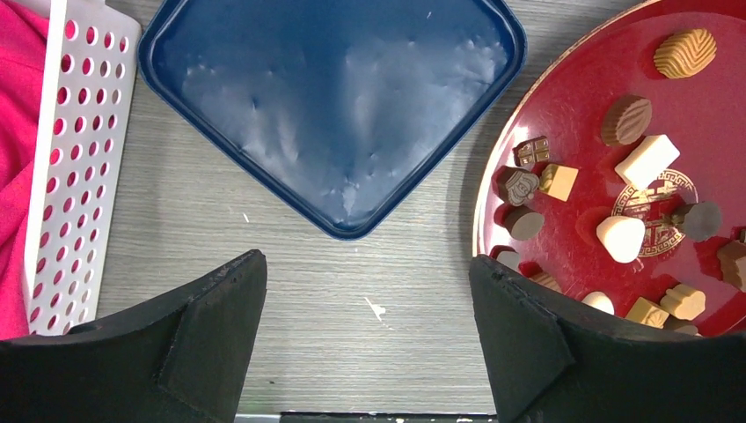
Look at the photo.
1. After exchanging the two side halves of this picture, would the left half contain the part of the red plate at x=604, y=70?
Yes
2. Which side of the image centre is crowded by the red plate at x=604, y=70, right or left?
Right
